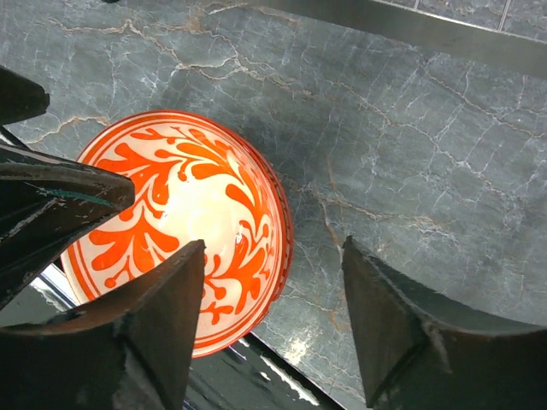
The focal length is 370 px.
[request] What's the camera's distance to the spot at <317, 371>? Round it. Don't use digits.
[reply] nine inches
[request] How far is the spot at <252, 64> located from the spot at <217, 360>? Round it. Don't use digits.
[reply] eight inches
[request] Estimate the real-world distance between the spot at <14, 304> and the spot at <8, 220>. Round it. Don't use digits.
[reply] eight inches
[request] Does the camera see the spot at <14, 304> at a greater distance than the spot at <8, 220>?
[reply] yes
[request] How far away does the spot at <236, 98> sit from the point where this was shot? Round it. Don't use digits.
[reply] nine inches
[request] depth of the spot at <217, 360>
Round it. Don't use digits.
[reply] nine inches
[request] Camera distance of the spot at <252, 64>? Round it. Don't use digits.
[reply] nine inches
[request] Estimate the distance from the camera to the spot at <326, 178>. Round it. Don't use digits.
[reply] nine inches
